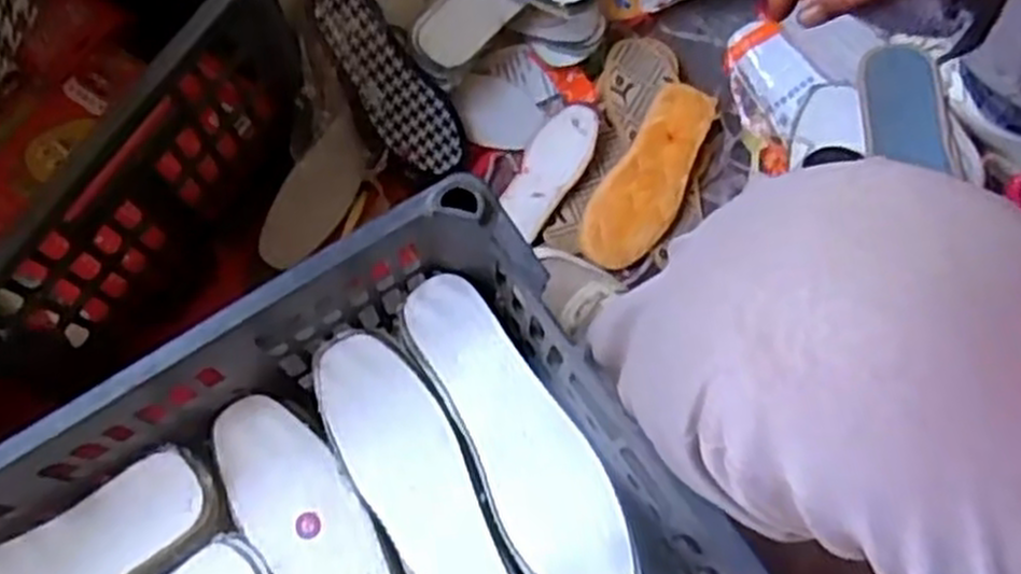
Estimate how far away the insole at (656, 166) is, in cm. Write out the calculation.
Edges: (706, 94), (596, 265)
Real size ≈ 18.0 cm
Size in pixels = √((706 - 596)² + (265 - 94)²) = 203 px
Focal length ≈ 840 px
Depth = focal length × real size / size in pixels = 840 × 18.0 / 203 = 74.5 cm
